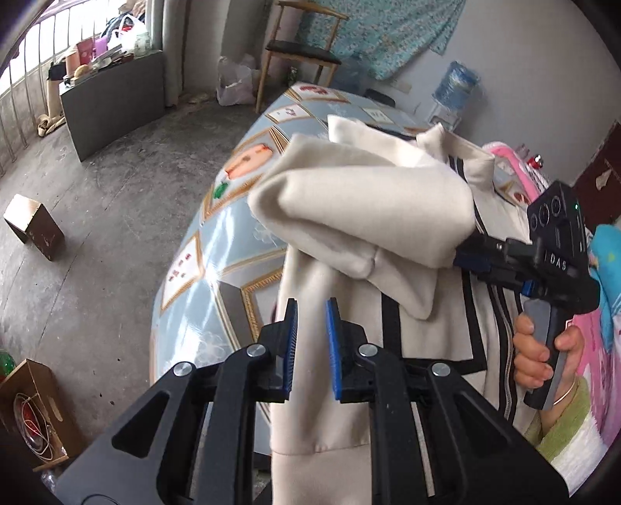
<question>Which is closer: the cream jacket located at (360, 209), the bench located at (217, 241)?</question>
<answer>It looks like the cream jacket is nearer.</answer>
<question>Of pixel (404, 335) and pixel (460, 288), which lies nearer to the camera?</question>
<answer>Pixel (404, 335).</answer>
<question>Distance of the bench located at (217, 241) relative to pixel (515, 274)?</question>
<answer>They're about 286 millimetres apart.</answer>
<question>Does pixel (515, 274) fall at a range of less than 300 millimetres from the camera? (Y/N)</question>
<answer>Y</answer>
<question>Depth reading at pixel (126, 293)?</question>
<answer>545 millimetres from the camera.</answer>
